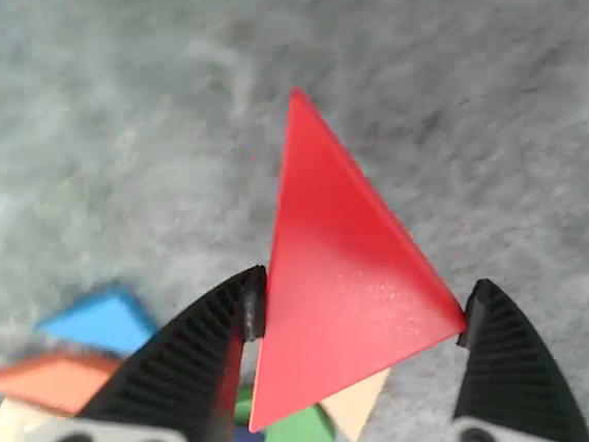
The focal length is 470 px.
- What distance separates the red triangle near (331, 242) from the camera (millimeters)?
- Roughly 110 millimeters.
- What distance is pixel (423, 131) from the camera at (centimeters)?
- Roughly 13.8 centimeters.
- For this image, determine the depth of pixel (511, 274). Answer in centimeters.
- Roughly 15.9 centimeters.
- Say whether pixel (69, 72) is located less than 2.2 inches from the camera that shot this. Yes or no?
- No.
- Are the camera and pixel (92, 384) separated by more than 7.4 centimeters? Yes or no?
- Yes.
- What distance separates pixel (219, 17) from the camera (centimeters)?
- Roughly 12.7 centimeters.
